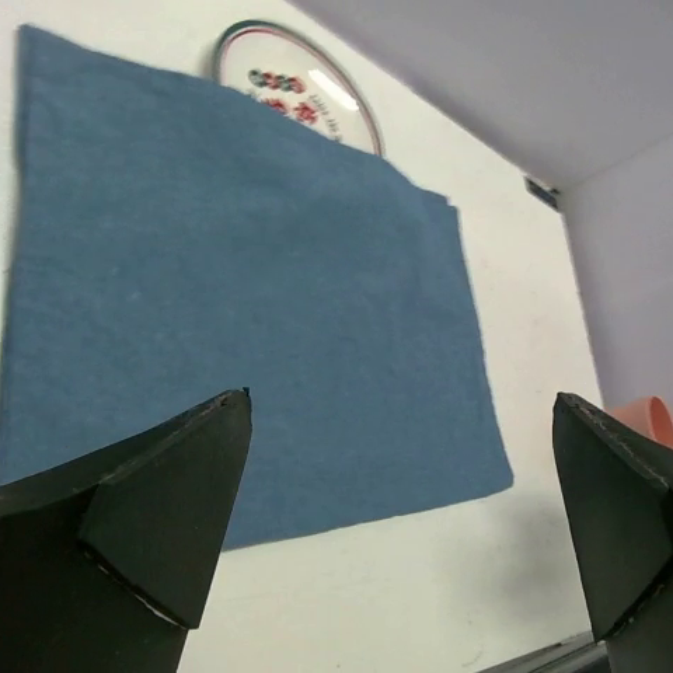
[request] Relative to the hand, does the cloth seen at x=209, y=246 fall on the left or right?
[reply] Looks like left.
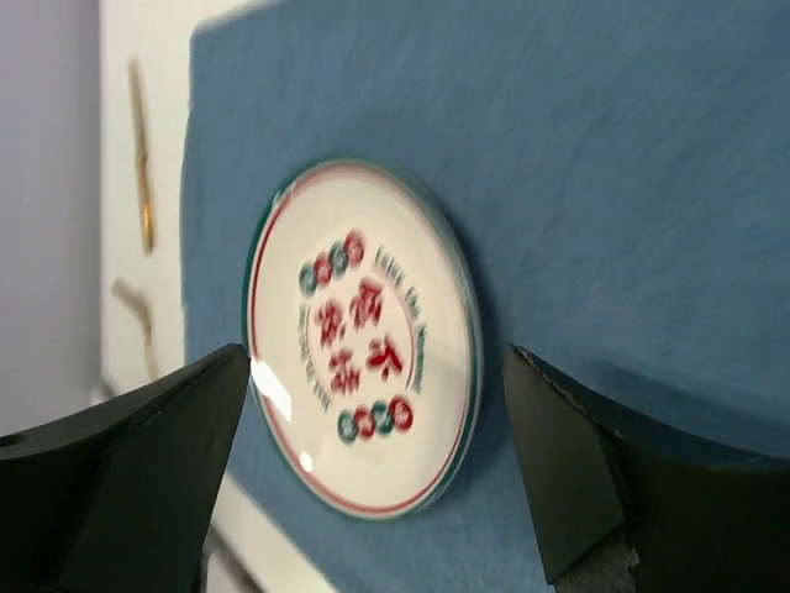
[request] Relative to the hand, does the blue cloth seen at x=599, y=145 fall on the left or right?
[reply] Looks like right.
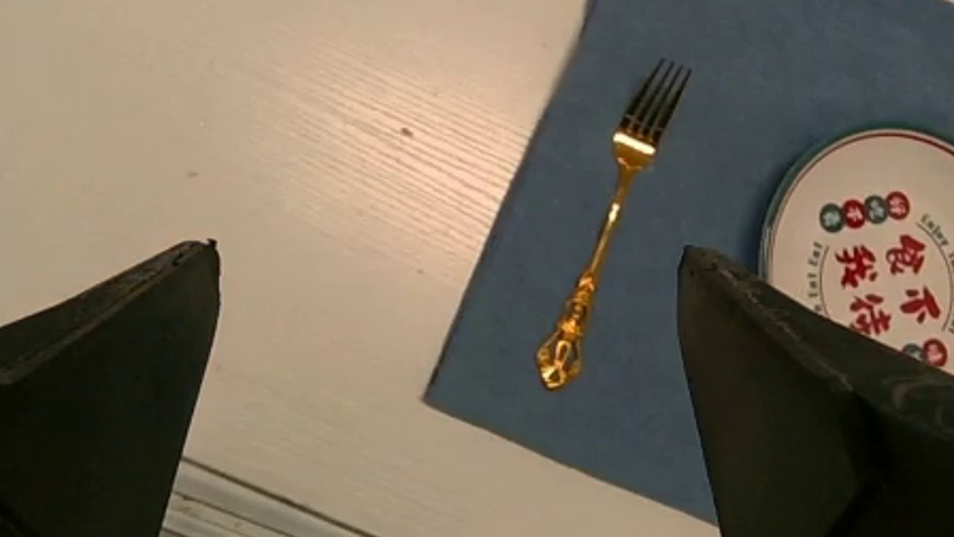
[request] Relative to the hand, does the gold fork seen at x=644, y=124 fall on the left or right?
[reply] Looks like right.
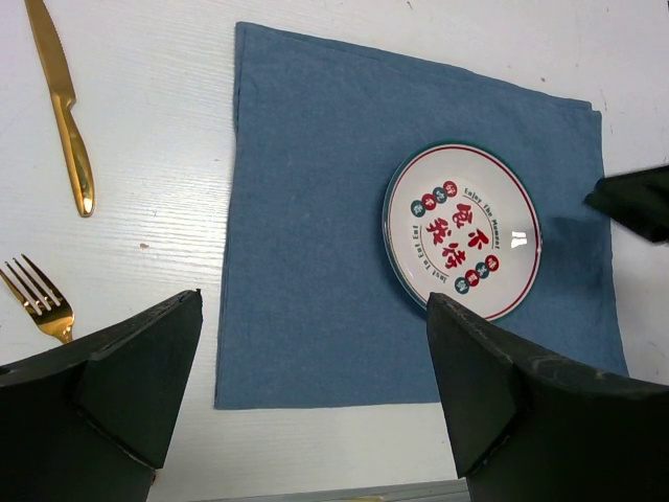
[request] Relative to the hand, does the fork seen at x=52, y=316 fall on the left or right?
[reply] Looks like left.
